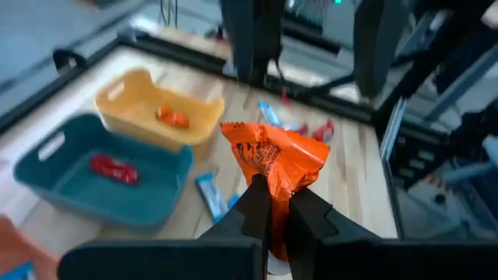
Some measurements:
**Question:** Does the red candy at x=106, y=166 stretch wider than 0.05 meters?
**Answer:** No

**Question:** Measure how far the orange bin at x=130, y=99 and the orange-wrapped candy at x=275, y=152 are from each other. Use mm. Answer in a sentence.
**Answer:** The Euclidean distance from the orange bin at x=130, y=99 to the orange-wrapped candy at x=275, y=152 measures 489 millimeters.

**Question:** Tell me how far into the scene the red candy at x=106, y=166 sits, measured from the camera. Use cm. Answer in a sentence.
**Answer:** The camera is separated from the red candy at x=106, y=166 by 41.0 centimeters.

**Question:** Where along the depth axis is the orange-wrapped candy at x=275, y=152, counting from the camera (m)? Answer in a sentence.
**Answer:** Seen from the camera, the orange-wrapped candy at x=275, y=152 lies at a depth of 0.098 meters.

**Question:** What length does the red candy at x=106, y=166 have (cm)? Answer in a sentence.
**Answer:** The object referred to as the red candy at x=106, y=166 is roughly 8.5 centimeters long.

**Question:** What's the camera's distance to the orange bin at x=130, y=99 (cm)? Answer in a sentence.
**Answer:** Seen from the camera, the orange bin at x=130, y=99 lies at a depth of 50.7 centimeters.

